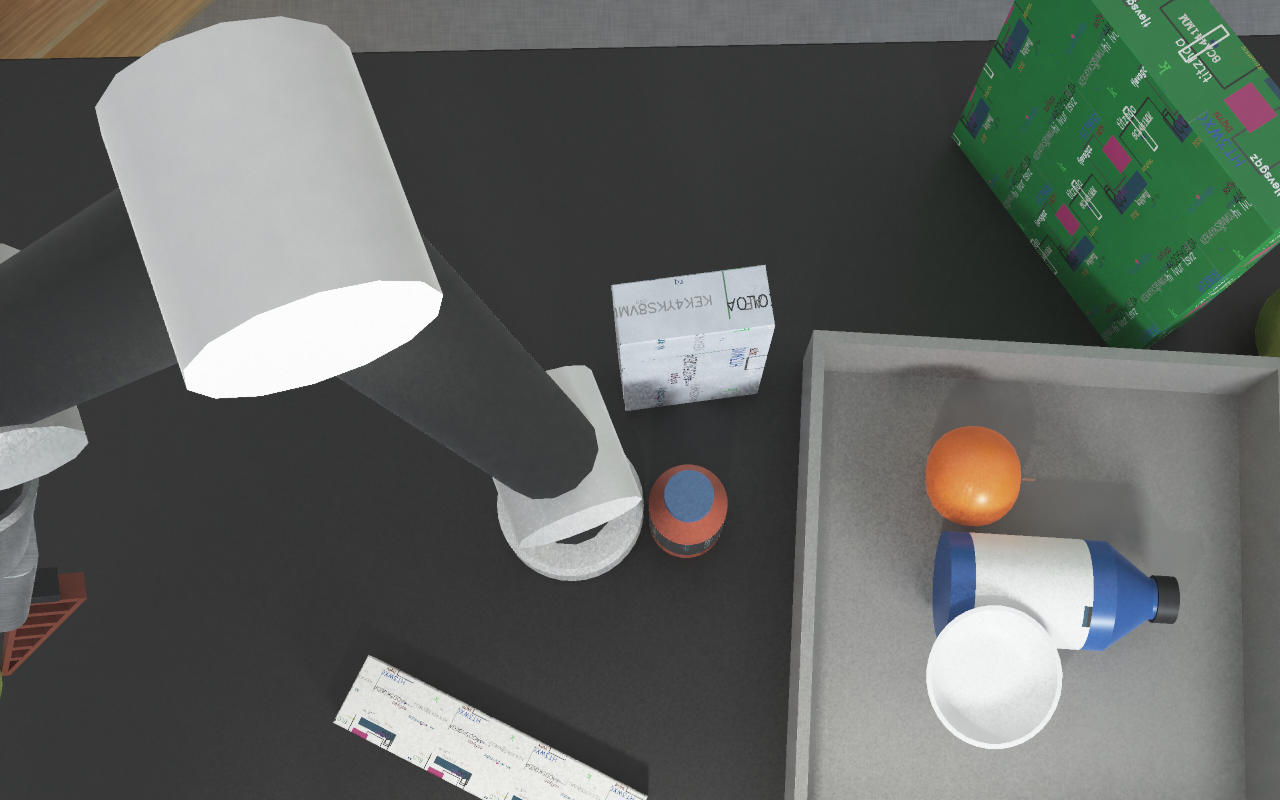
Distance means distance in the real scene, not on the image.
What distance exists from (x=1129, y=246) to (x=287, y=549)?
573 millimetres

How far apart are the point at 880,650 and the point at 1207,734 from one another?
21.5 centimetres

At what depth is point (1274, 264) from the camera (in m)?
1.10

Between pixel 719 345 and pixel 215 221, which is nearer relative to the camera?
pixel 215 221

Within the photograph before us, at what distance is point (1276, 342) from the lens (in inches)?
40.79

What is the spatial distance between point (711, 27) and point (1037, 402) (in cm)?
116.2

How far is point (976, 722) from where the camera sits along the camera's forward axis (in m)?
0.98

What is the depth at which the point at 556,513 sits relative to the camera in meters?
0.84

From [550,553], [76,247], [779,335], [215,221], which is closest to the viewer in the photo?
[215,221]

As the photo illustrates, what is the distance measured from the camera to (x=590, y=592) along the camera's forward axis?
3.462ft

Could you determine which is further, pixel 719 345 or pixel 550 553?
pixel 550 553

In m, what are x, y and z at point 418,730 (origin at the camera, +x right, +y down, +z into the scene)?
(-0.139, 0.207, 1.002)

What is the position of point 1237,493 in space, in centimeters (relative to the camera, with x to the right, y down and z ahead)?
(39.7, 6.2, 106.2)

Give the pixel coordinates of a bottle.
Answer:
[687, 510]

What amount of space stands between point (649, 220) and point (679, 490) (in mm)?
235

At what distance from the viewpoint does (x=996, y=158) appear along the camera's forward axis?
3.531 ft

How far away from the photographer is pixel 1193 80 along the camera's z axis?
837 mm

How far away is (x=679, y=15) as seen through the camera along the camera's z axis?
211.9 centimetres
